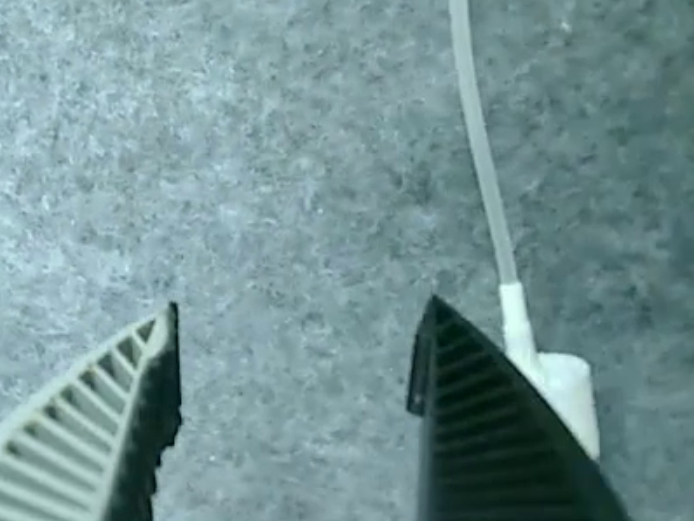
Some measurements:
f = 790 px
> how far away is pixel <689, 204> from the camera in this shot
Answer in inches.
about 6.5 inches
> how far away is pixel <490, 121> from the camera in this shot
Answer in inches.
about 6.5 inches
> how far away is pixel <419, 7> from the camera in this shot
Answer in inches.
about 6.4 inches
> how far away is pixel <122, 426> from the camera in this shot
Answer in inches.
about 4.0 inches
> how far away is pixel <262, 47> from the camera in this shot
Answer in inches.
about 6.6 inches
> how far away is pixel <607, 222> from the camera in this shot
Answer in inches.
about 6.6 inches
